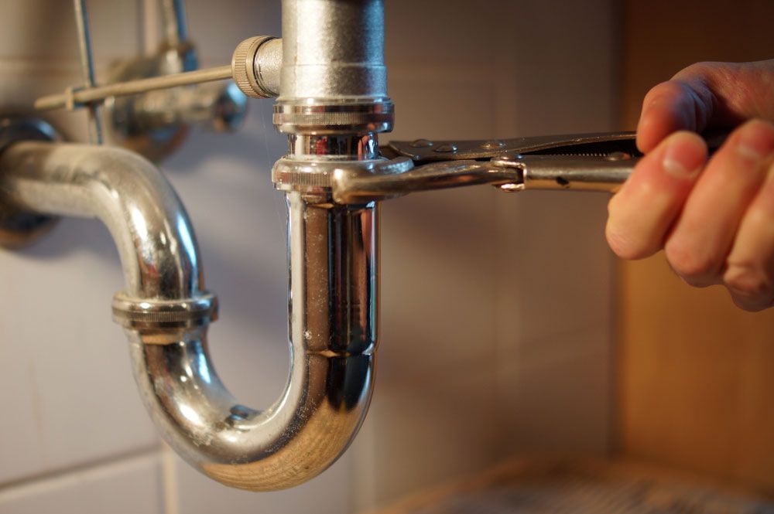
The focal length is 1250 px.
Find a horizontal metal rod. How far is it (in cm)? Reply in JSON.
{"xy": [131, 87], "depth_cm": 53.7}
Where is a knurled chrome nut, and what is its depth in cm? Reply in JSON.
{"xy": [164, 315], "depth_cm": 50.0}
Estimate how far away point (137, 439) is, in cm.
65.3
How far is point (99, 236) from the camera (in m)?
0.617
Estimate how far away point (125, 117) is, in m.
0.615
